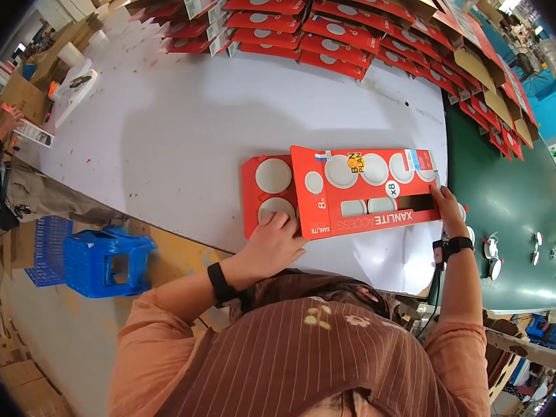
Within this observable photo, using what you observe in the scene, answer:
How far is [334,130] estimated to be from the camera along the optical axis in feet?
1.665

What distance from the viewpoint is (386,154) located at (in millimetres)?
440

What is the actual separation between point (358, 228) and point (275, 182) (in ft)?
0.639

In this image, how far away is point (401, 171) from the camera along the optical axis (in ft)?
1.427

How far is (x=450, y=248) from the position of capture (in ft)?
1.151

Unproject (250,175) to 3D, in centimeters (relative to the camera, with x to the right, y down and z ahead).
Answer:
(-5.7, -7.0, 44.4)

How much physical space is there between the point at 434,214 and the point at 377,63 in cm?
53.5

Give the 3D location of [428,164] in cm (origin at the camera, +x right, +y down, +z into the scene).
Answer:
(38.3, -11.6, 43.9)

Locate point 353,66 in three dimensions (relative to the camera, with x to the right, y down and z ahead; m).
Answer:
(0.209, -0.402, 0.477)

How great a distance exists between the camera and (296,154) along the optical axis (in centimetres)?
39.3

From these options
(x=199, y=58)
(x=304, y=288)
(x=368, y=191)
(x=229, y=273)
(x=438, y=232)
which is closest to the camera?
(x=229, y=273)

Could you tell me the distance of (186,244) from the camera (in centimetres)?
120.1

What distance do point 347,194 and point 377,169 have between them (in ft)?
0.314

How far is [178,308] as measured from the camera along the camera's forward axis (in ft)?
0.938

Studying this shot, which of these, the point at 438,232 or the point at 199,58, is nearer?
the point at 438,232

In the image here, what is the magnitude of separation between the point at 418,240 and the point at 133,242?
1301 millimetres

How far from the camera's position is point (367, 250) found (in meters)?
0.466

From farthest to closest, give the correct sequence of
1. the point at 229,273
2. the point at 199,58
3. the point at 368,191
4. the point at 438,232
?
the point at 199,58
the point at 438,232
the point at 368,191
the point at 229,273

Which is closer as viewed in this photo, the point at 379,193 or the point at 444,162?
the point at 379,193

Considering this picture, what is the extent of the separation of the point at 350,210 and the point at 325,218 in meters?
0.060

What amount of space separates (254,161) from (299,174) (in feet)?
0.355

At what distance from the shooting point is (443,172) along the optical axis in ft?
1.647

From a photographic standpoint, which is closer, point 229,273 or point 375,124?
point 229,273
